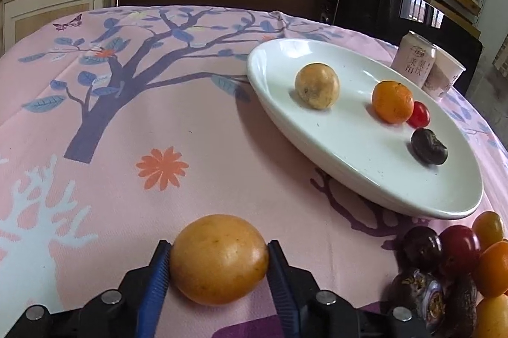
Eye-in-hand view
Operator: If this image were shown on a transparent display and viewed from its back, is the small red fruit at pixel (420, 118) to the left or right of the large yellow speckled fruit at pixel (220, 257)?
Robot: Left
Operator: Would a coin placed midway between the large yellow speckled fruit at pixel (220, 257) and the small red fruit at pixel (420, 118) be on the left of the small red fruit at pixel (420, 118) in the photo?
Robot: Yes
